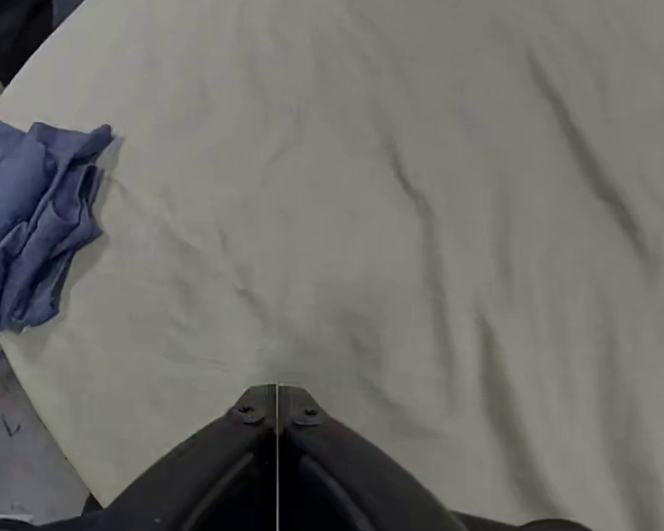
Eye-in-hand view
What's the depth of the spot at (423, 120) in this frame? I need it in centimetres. Close to 23.8 centimeters.
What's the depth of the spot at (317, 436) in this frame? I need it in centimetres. Close to 8.6 centimeters.
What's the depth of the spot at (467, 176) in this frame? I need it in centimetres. Close to 21.8 centimeters.
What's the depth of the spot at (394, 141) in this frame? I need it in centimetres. Close to 23.9 centimeters.
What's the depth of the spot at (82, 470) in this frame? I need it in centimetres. Close to 21.8 centimeters.
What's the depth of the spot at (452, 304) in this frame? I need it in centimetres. Close to 19.8 centimeters.
